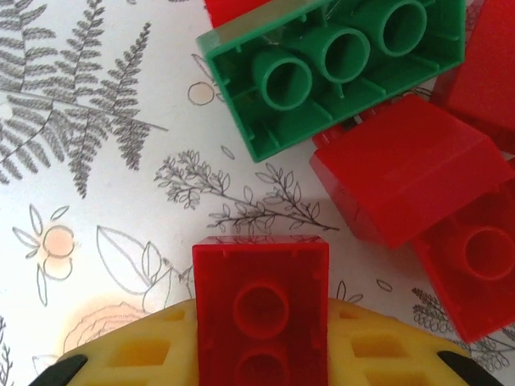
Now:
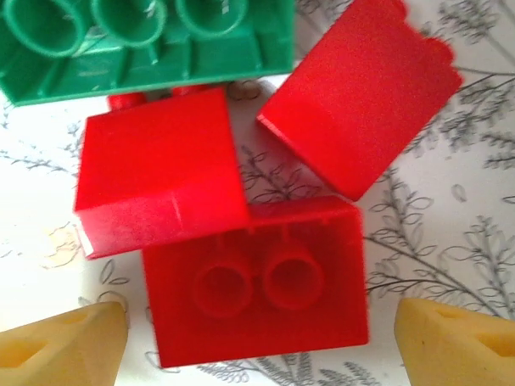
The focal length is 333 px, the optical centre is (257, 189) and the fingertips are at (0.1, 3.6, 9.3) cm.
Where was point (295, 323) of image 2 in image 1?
out of view
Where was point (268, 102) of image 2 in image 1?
[450, 91]
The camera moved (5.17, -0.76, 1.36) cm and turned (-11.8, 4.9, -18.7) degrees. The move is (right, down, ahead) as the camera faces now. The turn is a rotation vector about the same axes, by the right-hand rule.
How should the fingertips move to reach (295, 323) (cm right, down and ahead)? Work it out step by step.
In image 1: out of view, so can't triangulate
Estimated depth ≈ 7.3 cm
Right of the camera = (x - centre x) × depth / focal length = (295 - 257) × 7.3 / 333 = 0.8 cm
Down from the camera = (y - centre y) × depth / focal length = (323 - 189) × 7.3 / 333 = 2.9 cm
From the fingertips = (right, down, depth) - fingertips = (0.8, 2.9, 7.3) - (0.1, 3.6, 9.3) = (0.7, -0.7, -2.0) cm
Between the fingers? maybe
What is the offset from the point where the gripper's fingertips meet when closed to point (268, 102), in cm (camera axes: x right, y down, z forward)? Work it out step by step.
In image 1: (450, 91)
Lens distortion: small
Without the rotation = (450, 91) rotated by (11.8, -4.9, 18.7) degrees = (457, 85)
Shift in x = 457 - 268 = 189 px
Pixels from centre = 457 - 257 = 200 px
Depth = (focal length × move right - pixels from centre × move ahead) / shift = (333 × 5.17 - 200 × 1.36) / 189 = (1721.61 - 272) / 189 = 1449.61 / 189 = 7.7 cm
Right of the camera = (x - centre x) × depth / focal length = (268 - 257) × 7.7 / 333 = 0.3 cm
Down from the camera = (y - centre y) × depth / focal length = (102 - 189) × 7.7 / 333 = -2.0 cm
From the fingertips = (right, down, depth) - fingertips = (0.3, -2.0, 7.7) - (0.1, 3.6, 9.3) = (0.2, -5.6, -1.6) cm
Between the fingers? no
